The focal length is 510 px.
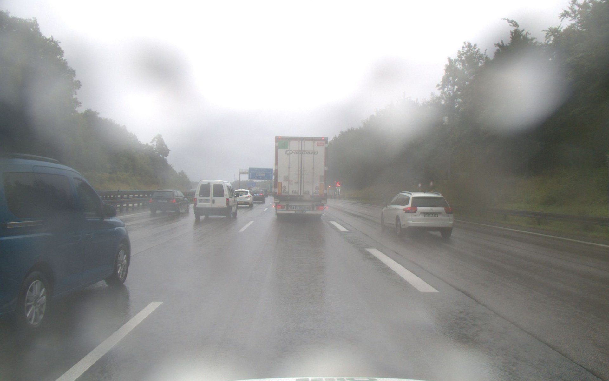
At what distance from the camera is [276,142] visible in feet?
81.5

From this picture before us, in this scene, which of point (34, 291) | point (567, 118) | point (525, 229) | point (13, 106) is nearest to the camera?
point (34, 291)

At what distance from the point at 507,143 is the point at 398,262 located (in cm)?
3752

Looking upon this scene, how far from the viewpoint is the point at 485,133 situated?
47.8 meters

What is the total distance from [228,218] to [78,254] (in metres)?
18.5

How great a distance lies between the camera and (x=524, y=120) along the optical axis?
38772 millimetres

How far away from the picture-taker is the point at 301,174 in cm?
2494

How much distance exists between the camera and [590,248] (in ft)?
47.4

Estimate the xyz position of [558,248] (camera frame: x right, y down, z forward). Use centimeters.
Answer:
(698, 163, 1434)

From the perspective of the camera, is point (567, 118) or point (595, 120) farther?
point (567, 118)

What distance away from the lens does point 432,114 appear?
177 ft

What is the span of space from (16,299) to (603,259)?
12.2 metres

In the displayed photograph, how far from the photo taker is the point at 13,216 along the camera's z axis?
4121mm

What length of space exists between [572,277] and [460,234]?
21.6ft

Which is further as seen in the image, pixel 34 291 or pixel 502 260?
pixel 502 260

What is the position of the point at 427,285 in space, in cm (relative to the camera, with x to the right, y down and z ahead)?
(195, 154, 843)

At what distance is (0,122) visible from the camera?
241 feet

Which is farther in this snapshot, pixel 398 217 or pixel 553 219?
pixel 553 219

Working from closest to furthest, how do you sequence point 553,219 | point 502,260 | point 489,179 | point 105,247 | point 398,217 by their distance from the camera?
point 105,247
point 502,260
point 398,217
point 553,219
point 489,179

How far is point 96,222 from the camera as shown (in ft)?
22.7

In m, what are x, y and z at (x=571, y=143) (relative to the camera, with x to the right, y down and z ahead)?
(19.59, -3.17, 38.37)

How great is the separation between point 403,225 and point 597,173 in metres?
17.2

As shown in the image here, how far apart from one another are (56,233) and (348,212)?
19.8 metres
